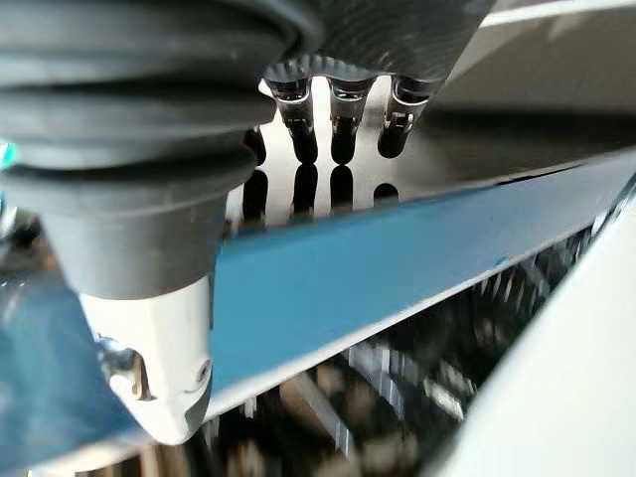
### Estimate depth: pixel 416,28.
Depth: 7.9 centimetres.

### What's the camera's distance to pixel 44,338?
Maybe 9.4 centimetres.

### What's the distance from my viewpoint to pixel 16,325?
Estimated at 9.0 centimetres.

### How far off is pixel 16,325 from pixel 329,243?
About 10.5 centimetres.

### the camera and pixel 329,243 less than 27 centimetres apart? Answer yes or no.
Yes.

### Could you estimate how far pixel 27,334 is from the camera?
Roughly 9.2 centimetres.

